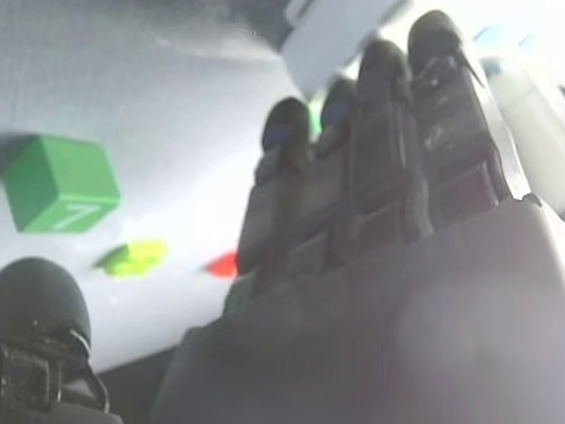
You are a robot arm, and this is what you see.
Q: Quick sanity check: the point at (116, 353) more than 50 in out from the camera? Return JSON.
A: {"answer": false}
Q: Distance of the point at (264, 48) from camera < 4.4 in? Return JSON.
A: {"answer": false}
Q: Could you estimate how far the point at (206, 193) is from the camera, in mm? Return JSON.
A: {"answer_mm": 287}
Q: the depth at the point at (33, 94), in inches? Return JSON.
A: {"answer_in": 6.2}
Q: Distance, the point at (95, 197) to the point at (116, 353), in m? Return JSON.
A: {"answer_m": 0.433}
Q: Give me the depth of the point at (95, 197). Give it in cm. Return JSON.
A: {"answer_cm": 18.0}
